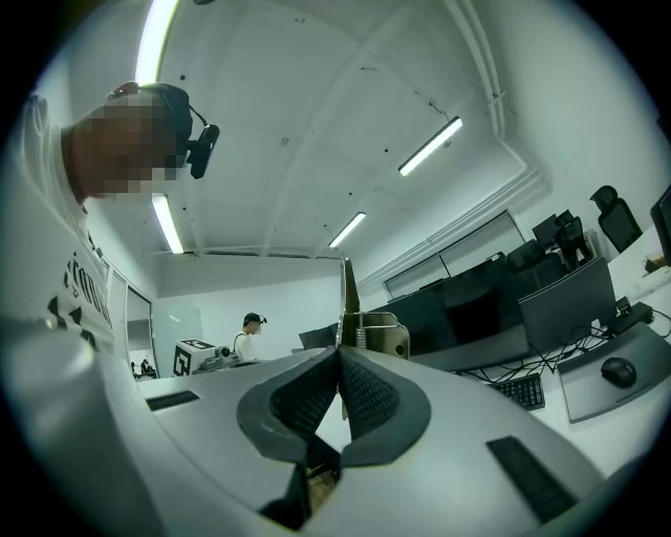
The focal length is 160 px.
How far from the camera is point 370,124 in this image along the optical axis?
184.1 centimetres

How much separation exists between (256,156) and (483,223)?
4.411 metres

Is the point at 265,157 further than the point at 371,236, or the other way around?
the point at 371,236

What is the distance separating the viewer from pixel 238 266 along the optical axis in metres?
3.548

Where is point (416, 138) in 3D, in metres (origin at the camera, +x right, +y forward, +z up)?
(1.372, 2.189, 2.265)

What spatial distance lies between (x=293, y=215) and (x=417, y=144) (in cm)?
287.4

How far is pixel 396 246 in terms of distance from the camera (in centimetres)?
399.9

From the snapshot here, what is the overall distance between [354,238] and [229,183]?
3.707 m

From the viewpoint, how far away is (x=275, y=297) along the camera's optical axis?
370.1cm

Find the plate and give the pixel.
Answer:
[346, 288]

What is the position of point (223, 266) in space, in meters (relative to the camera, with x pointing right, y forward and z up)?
(-2.769, 3.333, 0.001)

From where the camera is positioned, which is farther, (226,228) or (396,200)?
(396,200)

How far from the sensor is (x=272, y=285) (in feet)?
12.454

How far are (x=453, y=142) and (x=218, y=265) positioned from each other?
5830 mm

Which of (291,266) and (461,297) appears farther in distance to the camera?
(291,266)

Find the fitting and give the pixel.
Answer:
[383, 339]

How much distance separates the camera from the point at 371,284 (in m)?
4.962

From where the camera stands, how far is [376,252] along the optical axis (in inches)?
176.11

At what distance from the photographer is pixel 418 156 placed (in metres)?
1.912
